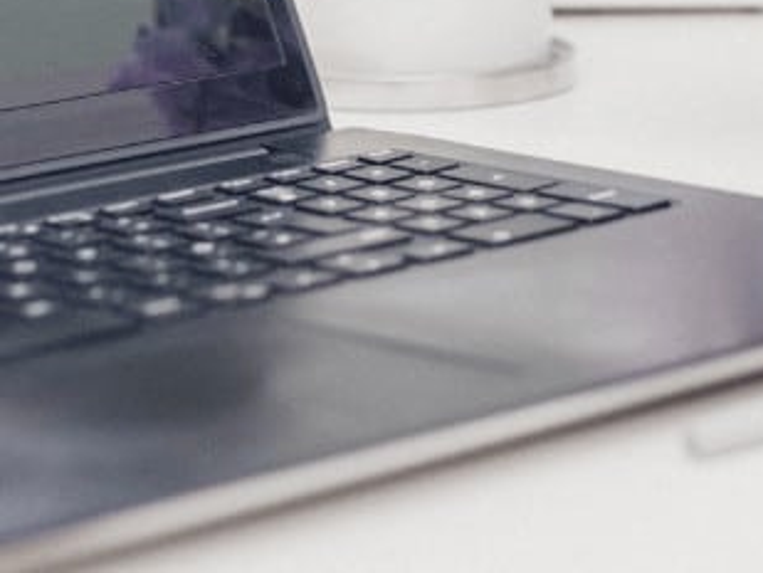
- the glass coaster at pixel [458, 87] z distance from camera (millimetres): 1325
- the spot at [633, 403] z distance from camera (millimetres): 900
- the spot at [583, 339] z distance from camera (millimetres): 911
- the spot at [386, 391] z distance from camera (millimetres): 876
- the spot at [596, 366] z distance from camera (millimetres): 893
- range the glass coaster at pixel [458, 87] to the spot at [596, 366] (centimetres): 44.5
